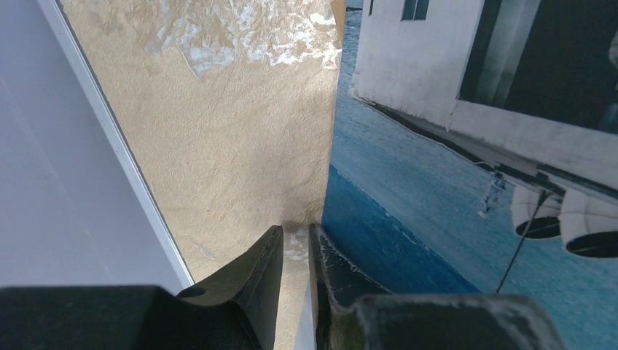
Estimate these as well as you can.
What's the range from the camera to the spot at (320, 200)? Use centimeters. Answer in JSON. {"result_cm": 14.6}
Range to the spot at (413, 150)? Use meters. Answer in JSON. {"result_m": 0.113}
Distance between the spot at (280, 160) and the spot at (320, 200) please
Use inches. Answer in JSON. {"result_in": 1.0}
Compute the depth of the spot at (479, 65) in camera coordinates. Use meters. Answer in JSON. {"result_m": 0.093}
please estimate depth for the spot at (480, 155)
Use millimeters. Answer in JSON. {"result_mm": 97}
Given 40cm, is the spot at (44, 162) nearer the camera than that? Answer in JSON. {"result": true}
